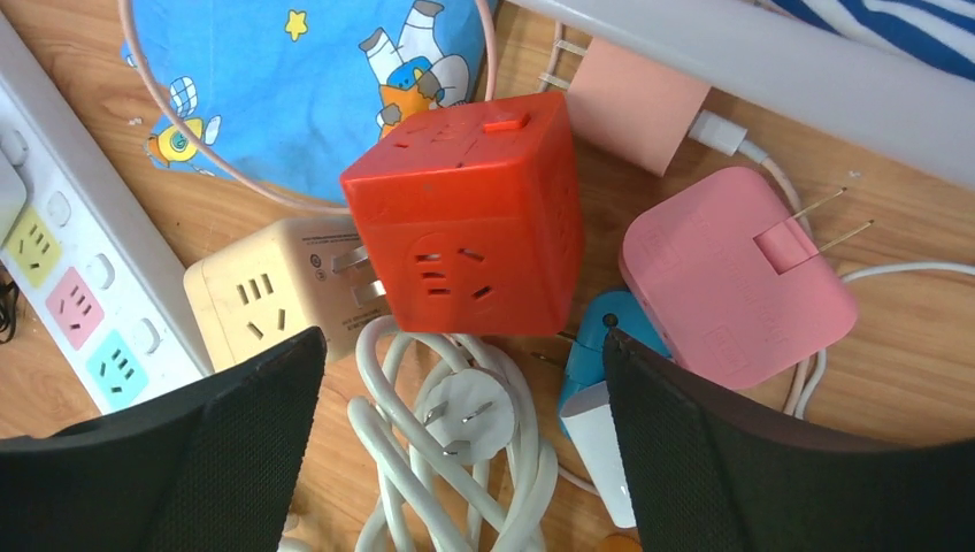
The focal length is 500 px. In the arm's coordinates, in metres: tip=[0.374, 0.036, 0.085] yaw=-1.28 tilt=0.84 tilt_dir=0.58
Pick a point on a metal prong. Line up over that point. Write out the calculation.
Metal prong: at (868, 223)
Going straight down, the gripper lands at: (468, 335)
Gap right in the image ~ 0.119 m
Gap up in the image ~ 0.034 m
Image right, in the arm's axes = (cos(yaw), sin(yaw)) = (cos(-1.28), sin(-1.28)) = (0.287, -0.958)
Image up, in the arm's axes = (-sin(yaw), cos(yaw)) = (0.958, 0.287)
Move = gap right * image right + gap up * image up = 0.119 * (0.287, -0.958) + 0.034 * (0.958, 0.287) = (0.067, -0.104) m
Goal = tip + move = (0.374, 0.036) + (0.067, -0.104) = (0.441, -0.068) m
Length of the move = sqrt(0.067**2 + (-0.104)**2) = 0.124 m
Already lined up (within 0.02 m)? 0.124 >= 0.02, so no
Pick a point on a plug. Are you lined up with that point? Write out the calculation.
Plug: at (468, 403)
Going straight down, the gripper lands at: (468, 335)
Gap right in the image ~ -0.008 m
Gap up in the image ~ -0.029 m
Image right, in the arm's axes = (cos(yaw), sin(yaw)) = (cos(-1.28), sin(-1.28)) = (0.287, -0.958)
Image up, in the arm's axes = (-sin(yaw), cos(yaw)) = (0.958, 0.287)
Move = gap right * image right + gap up * image up = -0.008 * (0.287, -0.958) + (-0.029) * (0.958, 0.287) = (-0.030, -0.001) m
Goal = tip + move = (0.374, 0.036) + (-0.030, -0.001) = (0.344, 0.035) m
Length of the move = sqrt((-0.030)**2 + (-0.001)**2) = 0.030 m
Lined up (within 0.02 m)? 0.030 >= 0.02, so no
